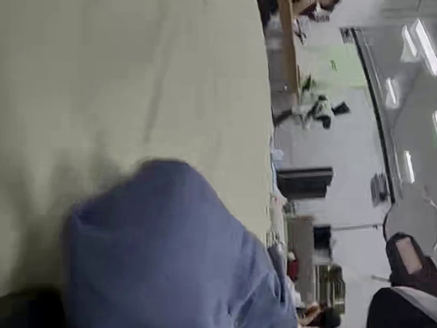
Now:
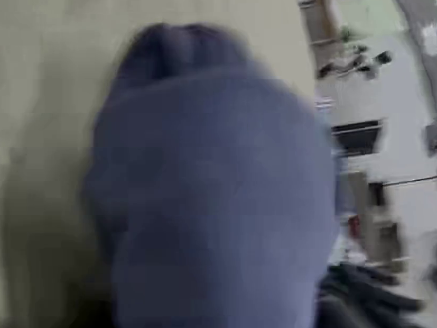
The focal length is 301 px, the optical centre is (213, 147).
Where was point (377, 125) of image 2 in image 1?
[329, 172]
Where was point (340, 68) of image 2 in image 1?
[298, 115]
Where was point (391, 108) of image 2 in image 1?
[342, 157]
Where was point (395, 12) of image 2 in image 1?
[358, 66]
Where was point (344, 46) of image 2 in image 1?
[305, 94]
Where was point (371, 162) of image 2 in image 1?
[319, 207]
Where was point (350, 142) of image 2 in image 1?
[302, 185]
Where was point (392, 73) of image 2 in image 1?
[347, 124]
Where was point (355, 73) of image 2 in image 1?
[313, 121]
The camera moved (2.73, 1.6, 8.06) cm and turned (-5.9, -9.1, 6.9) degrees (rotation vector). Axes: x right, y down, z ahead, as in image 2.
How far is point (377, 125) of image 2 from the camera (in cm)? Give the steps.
Same point in image 1: (329, 172)
Lens distortion: too large to triangulate
Depth ≈ 517.9 cm
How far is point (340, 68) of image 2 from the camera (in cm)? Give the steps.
Same point in image 1: (298, 115)
Lens distortion: too large to triangulate
Depth ≈ 405.1 cm
